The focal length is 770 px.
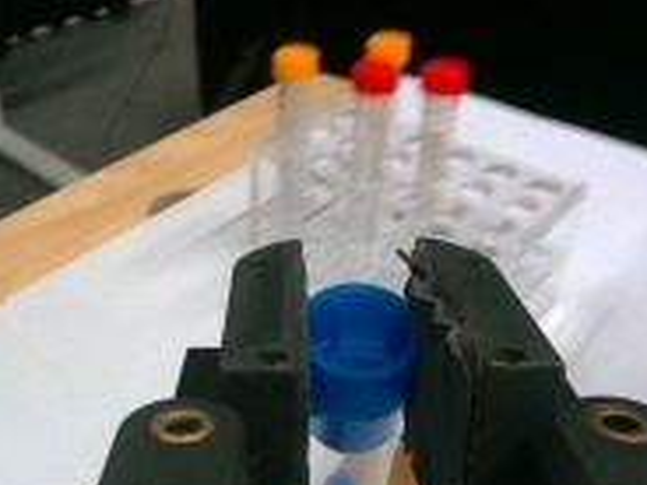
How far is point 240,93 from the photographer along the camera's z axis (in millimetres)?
1615

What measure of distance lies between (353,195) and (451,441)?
0.303 m

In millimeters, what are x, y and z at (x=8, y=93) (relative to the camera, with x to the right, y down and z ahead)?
(-861, -407, 2063)

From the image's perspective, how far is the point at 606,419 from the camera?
0.074 metres

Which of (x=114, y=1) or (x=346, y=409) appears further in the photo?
(x=114, y=1)

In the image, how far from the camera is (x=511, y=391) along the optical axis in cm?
7.5

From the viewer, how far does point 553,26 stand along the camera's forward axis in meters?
1.027

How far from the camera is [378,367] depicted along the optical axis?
94mm

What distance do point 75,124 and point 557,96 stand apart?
1288mm

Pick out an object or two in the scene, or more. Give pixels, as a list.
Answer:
- clear test tube (356, 370)
- clear plastic rack (490, 202)

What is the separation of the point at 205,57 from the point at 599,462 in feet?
5.336

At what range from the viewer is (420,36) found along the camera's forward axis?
1.225m

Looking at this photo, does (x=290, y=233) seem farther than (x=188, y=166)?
No

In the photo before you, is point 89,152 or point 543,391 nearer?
point 543,391

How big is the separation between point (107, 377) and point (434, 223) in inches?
6.75

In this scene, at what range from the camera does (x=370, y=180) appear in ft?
1.255

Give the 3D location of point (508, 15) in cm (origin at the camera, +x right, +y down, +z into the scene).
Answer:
(25.2, -31.0, 108.0)

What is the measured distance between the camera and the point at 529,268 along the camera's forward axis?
0.386 meters
